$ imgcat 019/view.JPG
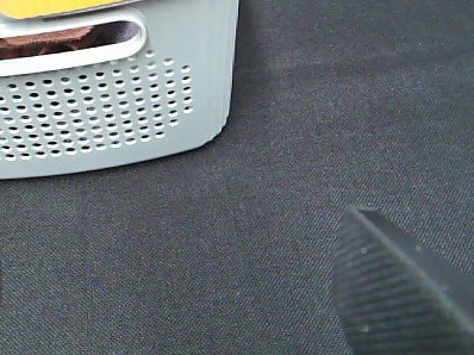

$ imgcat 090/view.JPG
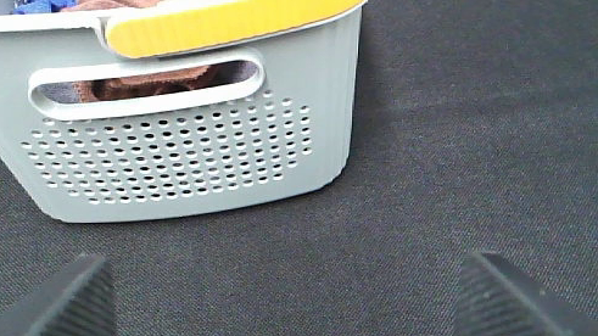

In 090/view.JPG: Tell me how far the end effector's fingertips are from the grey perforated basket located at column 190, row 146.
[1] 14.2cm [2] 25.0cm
2
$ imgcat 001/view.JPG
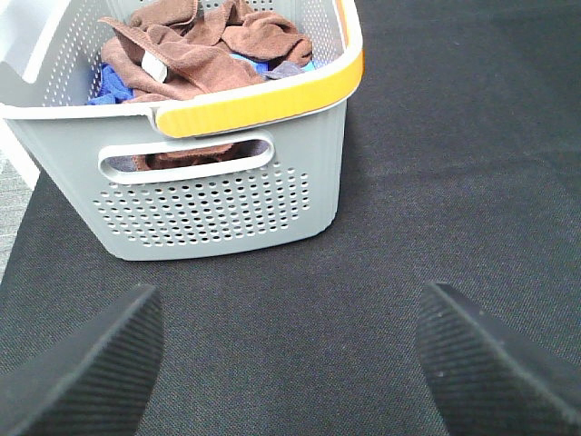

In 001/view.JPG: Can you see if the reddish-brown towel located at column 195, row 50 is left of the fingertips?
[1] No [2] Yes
2
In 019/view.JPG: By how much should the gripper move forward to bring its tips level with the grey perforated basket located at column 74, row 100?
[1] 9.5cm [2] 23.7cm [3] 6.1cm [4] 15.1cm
2
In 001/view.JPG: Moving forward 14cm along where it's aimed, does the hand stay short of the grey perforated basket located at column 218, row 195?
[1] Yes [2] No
1
